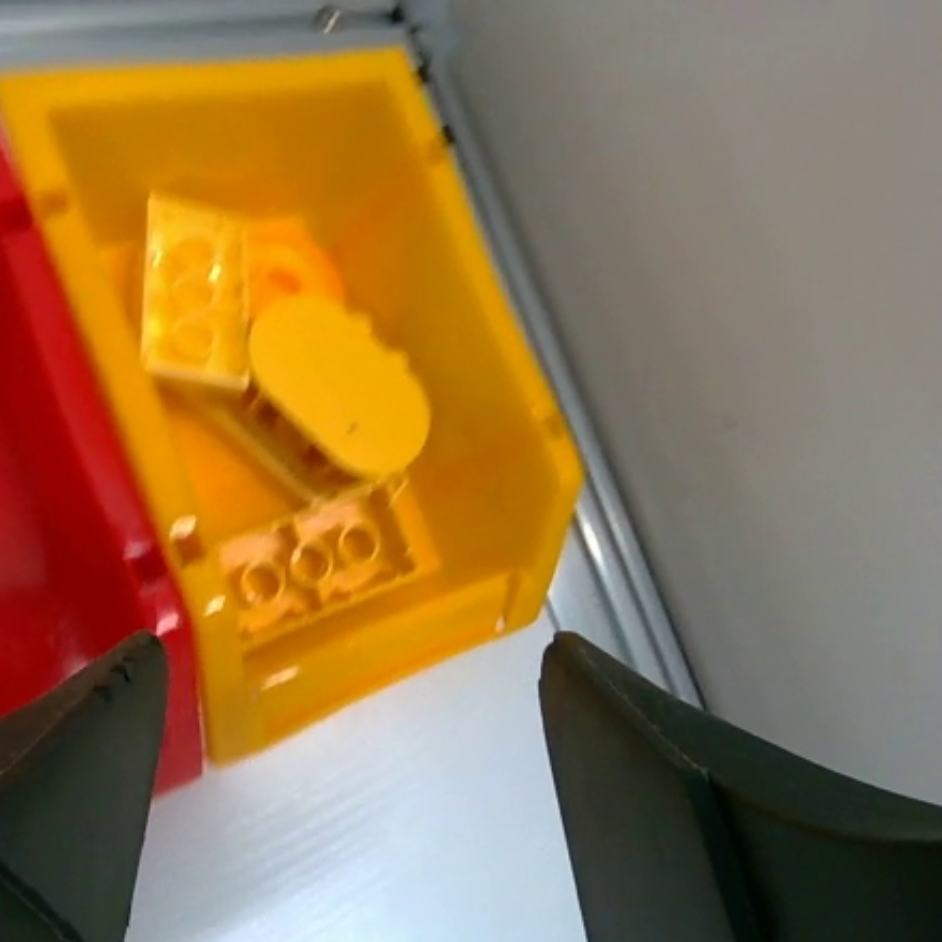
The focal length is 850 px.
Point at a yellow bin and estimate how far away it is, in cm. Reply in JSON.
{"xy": [333, 140], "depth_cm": 26.5}
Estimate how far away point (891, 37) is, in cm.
24.5
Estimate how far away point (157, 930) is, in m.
0.25
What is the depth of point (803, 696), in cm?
35.2
